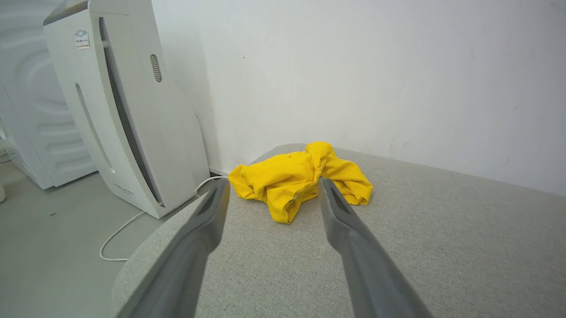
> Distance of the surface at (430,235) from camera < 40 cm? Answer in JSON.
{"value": true}
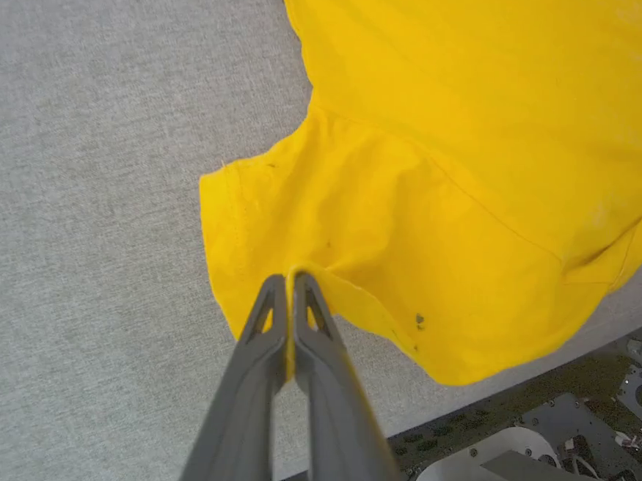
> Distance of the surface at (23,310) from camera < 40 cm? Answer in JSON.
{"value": true}
